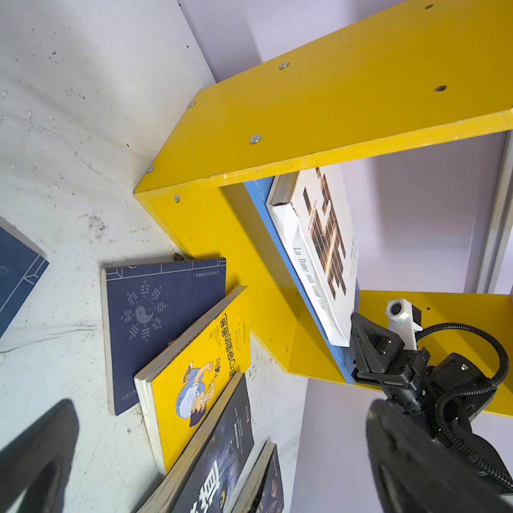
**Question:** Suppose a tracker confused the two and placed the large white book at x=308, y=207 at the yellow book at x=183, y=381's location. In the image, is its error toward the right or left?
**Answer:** Left

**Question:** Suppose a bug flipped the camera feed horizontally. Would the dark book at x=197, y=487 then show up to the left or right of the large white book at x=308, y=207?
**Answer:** Right

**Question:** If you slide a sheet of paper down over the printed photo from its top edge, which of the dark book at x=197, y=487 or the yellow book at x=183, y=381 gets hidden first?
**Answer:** The yellow book

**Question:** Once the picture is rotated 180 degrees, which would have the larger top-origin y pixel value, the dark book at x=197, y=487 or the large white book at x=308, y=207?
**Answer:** The large white book

